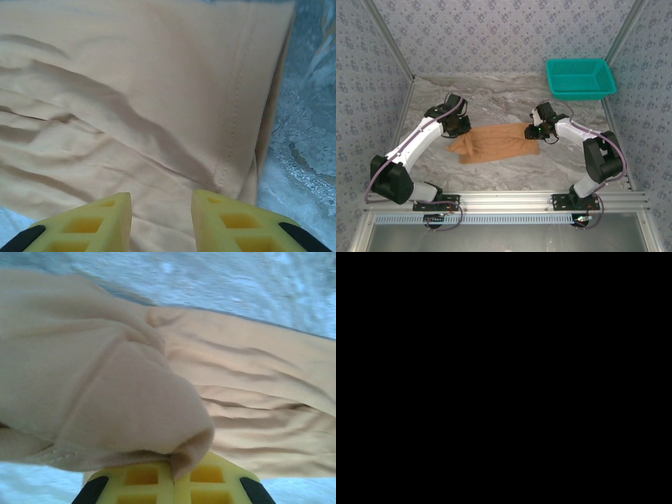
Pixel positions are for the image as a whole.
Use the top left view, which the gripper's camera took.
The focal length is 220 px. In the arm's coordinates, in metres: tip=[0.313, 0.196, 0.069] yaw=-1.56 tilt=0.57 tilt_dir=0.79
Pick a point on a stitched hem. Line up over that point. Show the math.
Stitched hem: pixel (236, 96)
Going straight down, the gripper lands at: (192, 169)
Offset right in the image ≈ 0.027 m
Offset up in the image ≈ 0.046 m
Image right, in the arm's axes = (cos(yaw), sin(yaw)) = (cos(-1.56), sin(-1.56)) = (0.011, -1.000)
Image up, in the arm's axes = (-sin(yaw), cos(yaw)) = (1.000, 0.011)
Move = offset right × image right + offset up × image up = 0.027 × (0.011, -1.000) + 0.046 × (1.000, 0.011) = (0.046, -0.026) m
Goal = tip + move = (0.313, 0.196) + (0.046, -0.026) = (0.359, 0.170) m
Length of the move = √(0.046² + (-0.026)²) = 0.053 m
Lined up before the move (within 0.02 m)? 0.053 ≥ 0.02, so no
